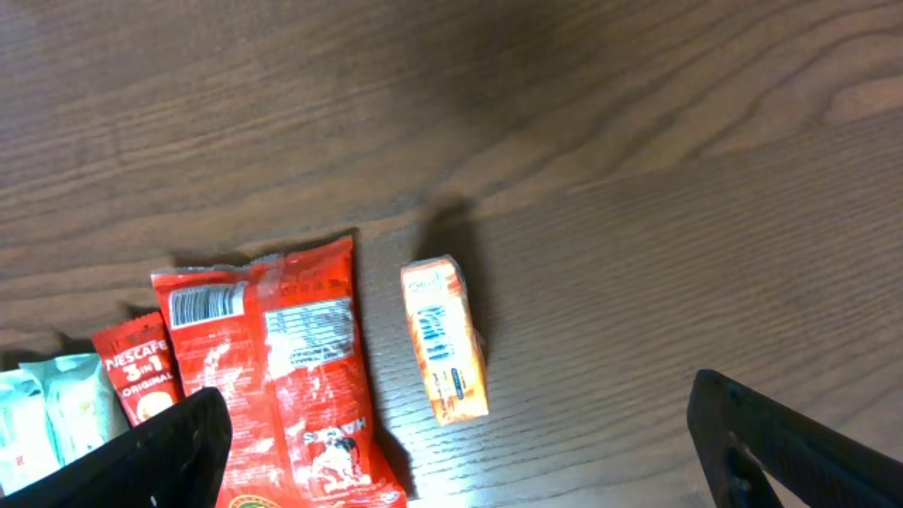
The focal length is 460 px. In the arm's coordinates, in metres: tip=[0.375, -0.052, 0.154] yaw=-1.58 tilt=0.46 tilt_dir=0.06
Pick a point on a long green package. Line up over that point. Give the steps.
Long green package: at (30, 463)
Spot straight below the gripper: (457, 336)
Offset right in the image ≈ -0.227 m
Offset up in the image ≈ -0.073 m
Image right, in the arm's axes = (cos(yaw), sin(yaw)) = (cos(-1.58), sin(-1.58)) = (-0.009, -1.000)
Image up, in the arm's axes = (-sin(yaw), cos(yaw)) = (1.000, -0.009)
Move = offset right · image right + offset up · image up = -0.227 · (-0.009, -1.000) + (-0.073) · (1.000, -0.009) = (-0.071, 0.228) m
New position = tip + move = (0.375, -0.052) + (-0.071, 0.228) = (0.304, 0.176) m
Length of the move = √((-0.071)² + 0.228²) = 0.239 m
Already lined up (within 0.02 m)? 0.239 ≥ 0.02, so no
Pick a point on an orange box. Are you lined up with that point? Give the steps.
Orange box: at (440, 325)
Spot straight below the gripper: (457, 336)
Offset right in the image ≈ -0.007 m
Offset up in the image ≈ 0.006 m
Image right, in the arm's axes = (cos(yaw), sin(yaw)) = (cos(-1.58), sin(-1.58)) = (-0.009, -1.000)
Image up, in the arm's axes = (-sin(yaw), cos(yaw)) = (1.000, -0.009)
Move = offset right · image right + offset up · image up = -0.007 · (-0.009, -1.000) + 0.006 · (1.000, -0.009) = (0.006, 0.007) m
New position = tip + move = (0.375, -0.052) + (0.006, 0.007) = (0.381, -0.045) m
Length of the move = √(0.006² + 0.007²) = 0.009 m
Lined up (within 0.02 m)? 0.009 < 0.02, so yes
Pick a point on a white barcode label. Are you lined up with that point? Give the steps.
White barcode label: at (202, 304)
Spot straight below the gripper: (457, 336)
Offset right in the image ≈ -0.132 m
Offset up in the image ≈ 0.013 m
Image right, in the arm's axes = (cos(yaw), sin(yaw)) = (cos(-1.58), sin(-1.58)) = (-0.009, -1.000)
Image up, in the arm's axes = (-sin(yaw), cos(yaw)) = (1.000, -0.009)
Move = offset right · image right + offset up · image up = -0.132 · (-0.009, -1.000) + 0.013 · (1.000, -0.009) = (0.014, 0.132) m
New position = tip + move = (0.375, -0.052) + (0.014, 0.132) = (0.389, 0.080) m
Length of the move = √(0.014² + 0.132²) = 0.133 m
Lined up (within 0.02 m)? 0.133 ≥ 0.02, so no
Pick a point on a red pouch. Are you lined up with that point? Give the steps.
Red pouch: at (130, 345)
Spot straight below the gripper: (457, 336)
Offset right in the image ≈ -0.174 m
Offset up in the image ≈ -0.011 m
Image right, in the arm's axes = (cos(yaw), sin(yaw)) = (cos(-1.58), sin(-1.58)) = (-0.009, -1.000)
Image up, in the arm's axes = (-sin(yaw), cos(yaw)) = (1.000, -0.009)
Move = offset right · image right + offset up · image up = -0.174 · (-0.009, -1.000) + (-0.011) · (1.000, -0.009) = (-0.009, 0.174) m
New position = tip + move = (0.375, -0.052) + (-0.009, 0.174) = (0.366, 0.122) m
Length of the move = √((-0.009)² + 0.174²) = 0.174 m
Lined up (within 0.02 m)? 0.174 ≥ 0.02, so no
